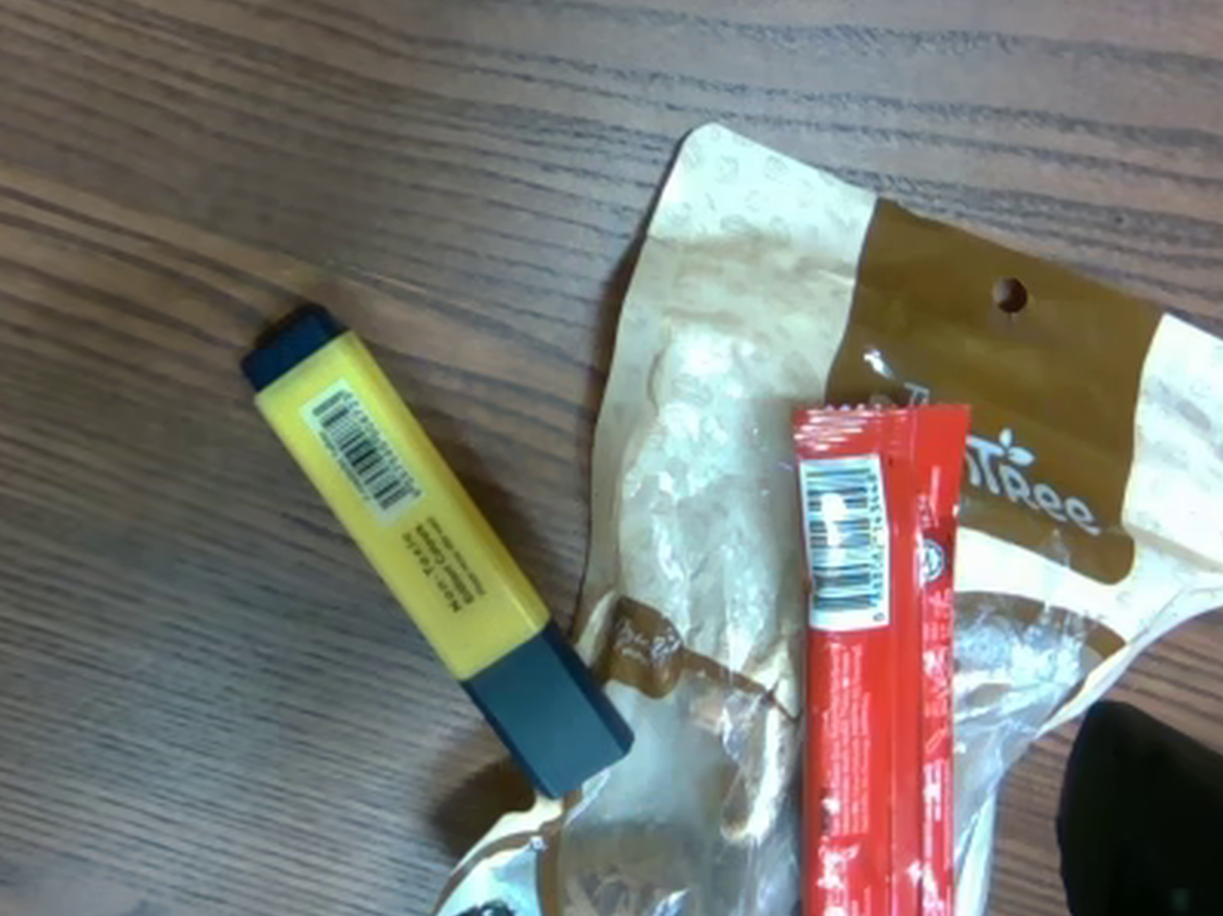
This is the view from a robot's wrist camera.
[request] longest dimension the barcode @ (847, 528)
[reply] approximately 3.2 centimetres
[request] For a two-finger grasp, how wide is the barcode @ (847, 528)?
[reply] approximately 1.5 centimetres
[request] Can you estimate how wide the yellow highlighter actually is?
[reply] approximately 2.4 centimetres
[request] i need the depth for the barcode @ (847, 528)
[reply] approximately 18.7 centimetres
[request] Give me a length estimate for the yellow highlighter.
[reply] approximately 11.8 centimetres
